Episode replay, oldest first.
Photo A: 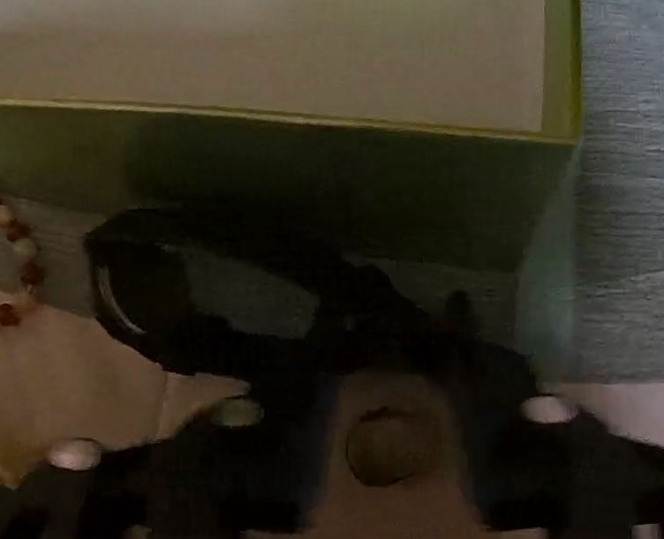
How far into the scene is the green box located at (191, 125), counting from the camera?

around 0.090 m

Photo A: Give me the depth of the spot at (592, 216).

around 0.140 m

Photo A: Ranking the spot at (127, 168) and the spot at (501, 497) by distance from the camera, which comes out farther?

the spot at (127, 168)

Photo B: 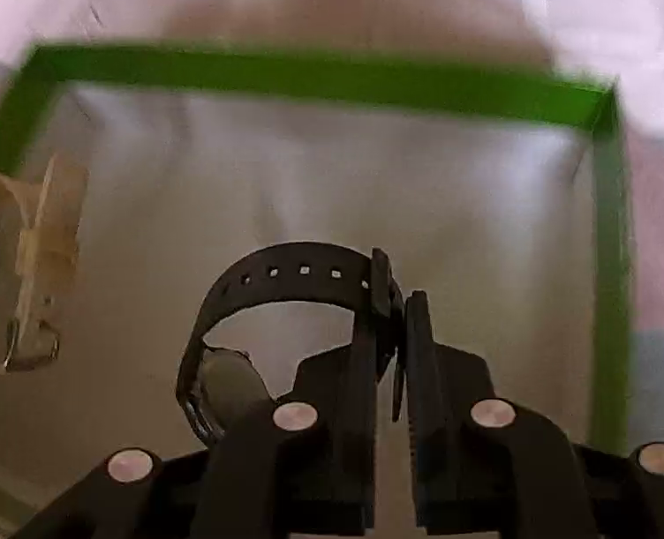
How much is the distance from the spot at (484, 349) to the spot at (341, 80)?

around 0.126 m

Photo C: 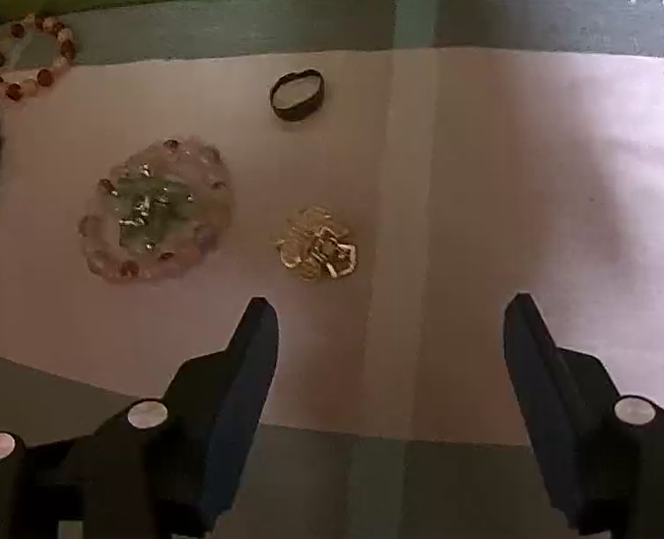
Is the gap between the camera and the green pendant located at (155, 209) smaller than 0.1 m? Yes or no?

no

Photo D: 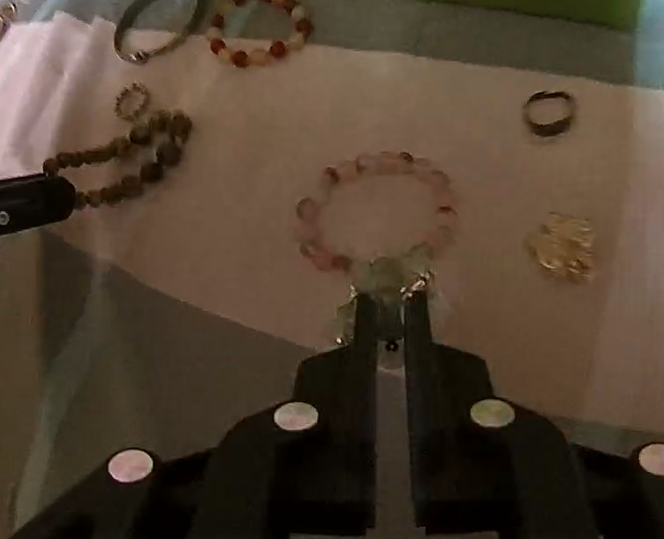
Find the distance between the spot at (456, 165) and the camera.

around 0.200 m

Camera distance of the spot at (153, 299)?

around 0.223 m

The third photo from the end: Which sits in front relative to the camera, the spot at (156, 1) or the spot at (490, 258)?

the spot at (490, 258)

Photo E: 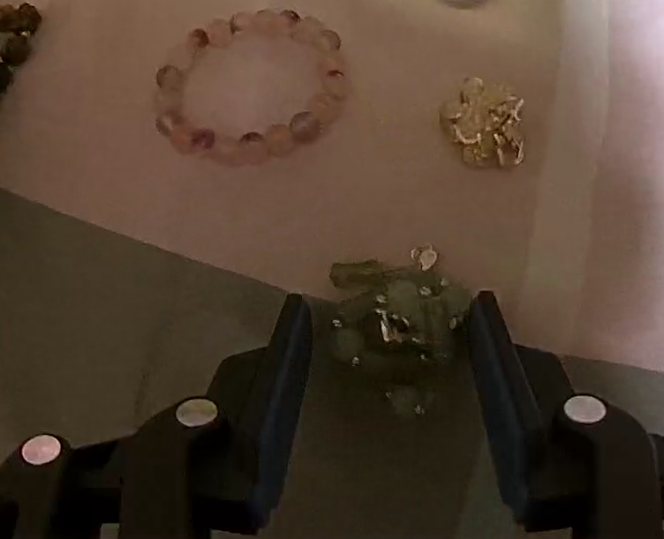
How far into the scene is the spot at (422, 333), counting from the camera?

around 0.125 m

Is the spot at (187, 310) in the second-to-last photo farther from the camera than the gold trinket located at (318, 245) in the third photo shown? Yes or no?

yes

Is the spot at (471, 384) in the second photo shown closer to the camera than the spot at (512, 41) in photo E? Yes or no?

yes

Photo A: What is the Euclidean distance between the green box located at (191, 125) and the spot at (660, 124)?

around 0.138 m

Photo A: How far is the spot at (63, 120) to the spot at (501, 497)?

around 0.105 m

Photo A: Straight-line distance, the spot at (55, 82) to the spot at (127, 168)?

around 0.111 m

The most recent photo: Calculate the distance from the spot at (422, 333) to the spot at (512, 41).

around 0.091 m

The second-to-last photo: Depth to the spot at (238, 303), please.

around 0.210 m

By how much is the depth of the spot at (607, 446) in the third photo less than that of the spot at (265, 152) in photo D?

0.161 m

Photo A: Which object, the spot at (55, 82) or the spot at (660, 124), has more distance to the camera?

the spot at (55, 82)

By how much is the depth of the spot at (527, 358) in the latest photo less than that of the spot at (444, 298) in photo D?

0.088 m

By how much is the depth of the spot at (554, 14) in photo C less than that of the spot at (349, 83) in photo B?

0.039 m

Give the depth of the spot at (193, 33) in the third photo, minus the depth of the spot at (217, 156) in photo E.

0.057 m

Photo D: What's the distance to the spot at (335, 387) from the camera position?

around 0.093 m

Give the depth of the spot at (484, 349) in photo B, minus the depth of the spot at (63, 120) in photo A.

0.121 m

